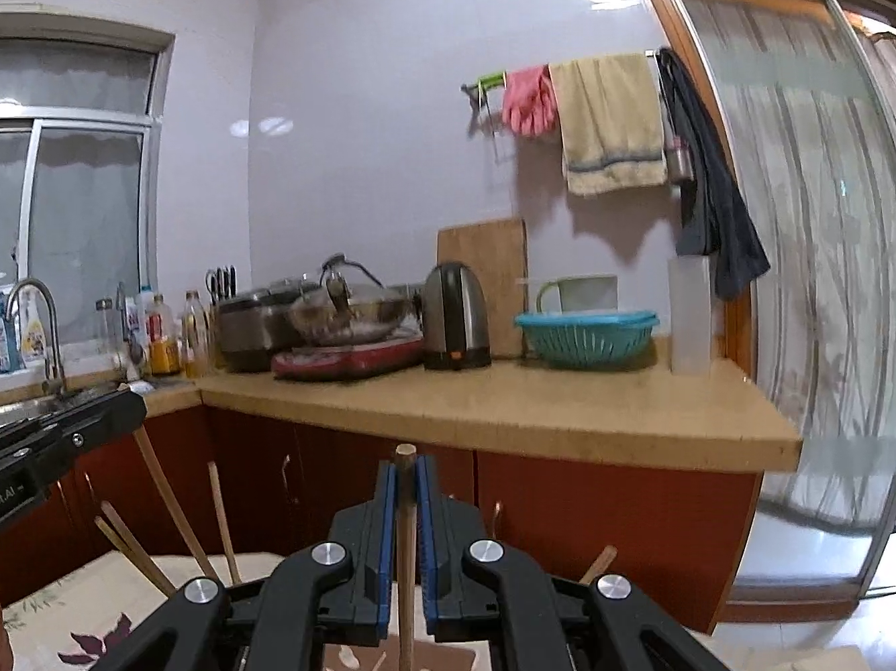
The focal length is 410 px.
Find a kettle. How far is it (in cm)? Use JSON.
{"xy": [454, 307], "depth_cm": 82.9}
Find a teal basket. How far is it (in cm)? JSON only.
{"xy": [577, 340], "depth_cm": 71.0}
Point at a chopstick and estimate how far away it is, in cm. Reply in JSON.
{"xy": [227, 537], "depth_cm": 26.9}
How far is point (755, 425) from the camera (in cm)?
33.5
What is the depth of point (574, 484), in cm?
45.5
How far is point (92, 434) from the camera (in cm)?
13.4
